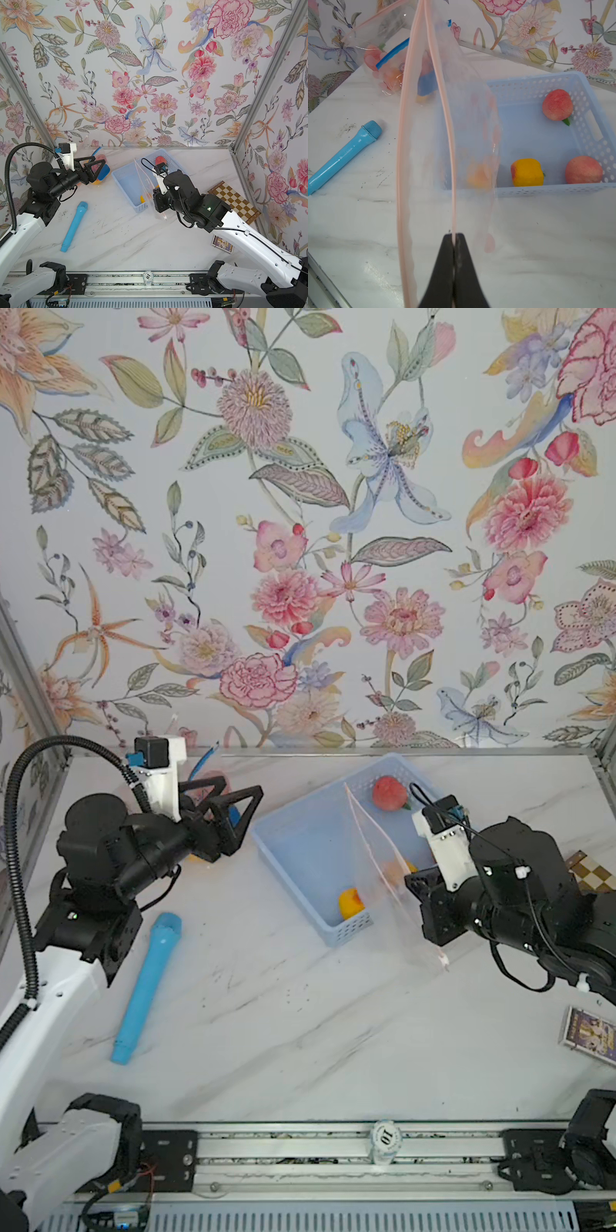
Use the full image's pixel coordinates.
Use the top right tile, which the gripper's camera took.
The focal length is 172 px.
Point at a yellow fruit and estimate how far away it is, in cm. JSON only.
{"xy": [527, 172], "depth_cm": 33.6}
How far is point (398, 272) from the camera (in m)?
0.337
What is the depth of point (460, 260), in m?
0.073
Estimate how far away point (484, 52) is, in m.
0.611
